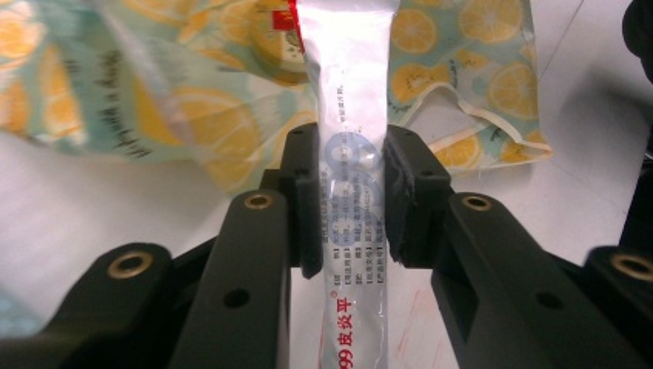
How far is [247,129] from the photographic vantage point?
0.146 meters

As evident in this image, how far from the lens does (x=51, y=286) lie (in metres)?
0.176

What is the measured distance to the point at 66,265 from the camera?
0.181 meters

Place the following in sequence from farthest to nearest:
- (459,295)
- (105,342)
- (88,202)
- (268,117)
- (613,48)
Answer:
(613,48)
(88,202)
(268,117)
(459,295)
(105,342)

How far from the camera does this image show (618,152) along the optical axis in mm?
278

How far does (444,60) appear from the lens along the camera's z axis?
27.4cm

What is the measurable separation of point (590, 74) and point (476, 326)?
0.348m

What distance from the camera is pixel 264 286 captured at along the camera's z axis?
0.179 ft

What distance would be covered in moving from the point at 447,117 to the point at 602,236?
0.475ft

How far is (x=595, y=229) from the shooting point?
0.813ft

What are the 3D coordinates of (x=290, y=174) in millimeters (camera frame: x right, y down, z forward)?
(-9, -3, 82)

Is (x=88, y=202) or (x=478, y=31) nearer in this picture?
(x=88, y=202)

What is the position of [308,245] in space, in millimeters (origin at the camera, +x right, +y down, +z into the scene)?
(-4, 15, 83)

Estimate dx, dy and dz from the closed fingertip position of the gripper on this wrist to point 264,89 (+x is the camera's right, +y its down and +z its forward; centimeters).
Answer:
(-3.3, -3.8, 4.2)

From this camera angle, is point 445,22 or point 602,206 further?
point 445,22

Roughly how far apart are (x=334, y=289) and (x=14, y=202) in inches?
8.00

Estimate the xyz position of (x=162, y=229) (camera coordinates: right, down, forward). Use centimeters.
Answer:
(-9.7, 2.7, 19.6)

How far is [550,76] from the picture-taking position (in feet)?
0.969

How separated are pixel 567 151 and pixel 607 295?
260 mm

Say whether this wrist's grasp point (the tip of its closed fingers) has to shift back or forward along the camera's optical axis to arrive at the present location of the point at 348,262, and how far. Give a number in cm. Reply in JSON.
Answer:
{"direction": "back", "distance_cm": 1.8}

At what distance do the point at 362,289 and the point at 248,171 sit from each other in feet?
0.279

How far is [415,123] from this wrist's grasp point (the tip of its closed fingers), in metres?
0.163

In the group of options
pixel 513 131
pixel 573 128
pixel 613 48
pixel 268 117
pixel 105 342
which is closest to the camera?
pixel 105 342

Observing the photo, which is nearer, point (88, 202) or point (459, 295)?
point (459, 295)

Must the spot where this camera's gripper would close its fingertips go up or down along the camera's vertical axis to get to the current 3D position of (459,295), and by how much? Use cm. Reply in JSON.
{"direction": "down", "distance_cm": 3.0}

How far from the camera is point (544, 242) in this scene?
0.236 meters

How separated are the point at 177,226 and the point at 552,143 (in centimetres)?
28.7
